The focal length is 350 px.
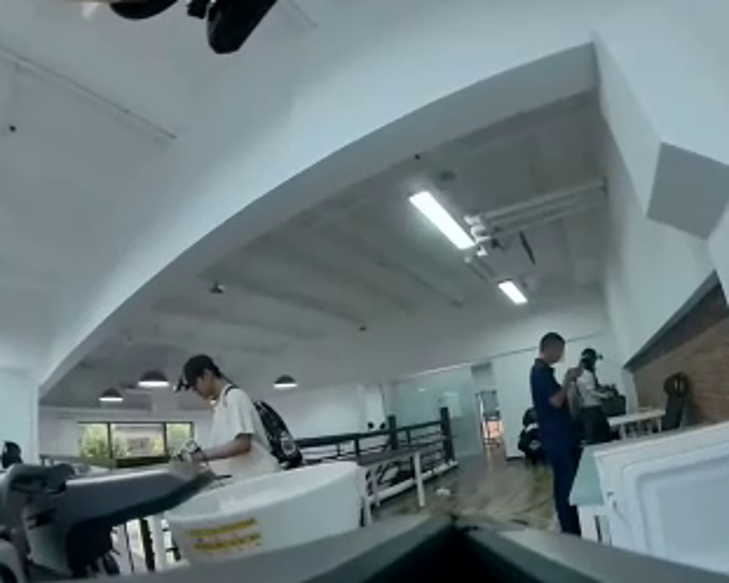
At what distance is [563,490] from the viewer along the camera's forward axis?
5.870ft

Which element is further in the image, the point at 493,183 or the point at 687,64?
the point at 493,183

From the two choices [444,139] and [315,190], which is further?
[315,190]

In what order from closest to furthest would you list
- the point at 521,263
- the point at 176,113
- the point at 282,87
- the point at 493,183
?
the point at 282,87
the point at 176,113
the point at 493,183
the point at 521,263

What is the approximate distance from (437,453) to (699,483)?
446.6cm

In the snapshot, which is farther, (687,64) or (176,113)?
(176,113)

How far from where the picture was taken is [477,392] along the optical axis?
175.82 inches

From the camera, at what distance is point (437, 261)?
13.515ft

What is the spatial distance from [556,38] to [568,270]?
3.90m

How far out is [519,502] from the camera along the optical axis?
10.054 feet

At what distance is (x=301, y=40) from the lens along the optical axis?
1.85 metres

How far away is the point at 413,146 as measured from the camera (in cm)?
133.8

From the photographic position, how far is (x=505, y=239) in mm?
3489

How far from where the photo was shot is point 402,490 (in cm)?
407.3

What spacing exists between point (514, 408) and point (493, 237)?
94.57 inches

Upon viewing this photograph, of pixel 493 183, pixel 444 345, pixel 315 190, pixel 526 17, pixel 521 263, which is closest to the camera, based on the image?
pixel 526 17

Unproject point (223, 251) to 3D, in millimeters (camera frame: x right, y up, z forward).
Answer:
(-782, 227, 2006)

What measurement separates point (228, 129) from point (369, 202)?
1410mm

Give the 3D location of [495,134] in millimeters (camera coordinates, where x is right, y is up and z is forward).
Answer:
(898, 1166, 2381)

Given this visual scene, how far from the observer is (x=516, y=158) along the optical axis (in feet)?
8.50

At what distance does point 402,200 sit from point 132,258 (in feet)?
7.21

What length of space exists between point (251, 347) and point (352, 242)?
2821 millimetres

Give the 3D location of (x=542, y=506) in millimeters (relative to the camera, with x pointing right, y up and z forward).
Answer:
(1654, -2095, 2738)
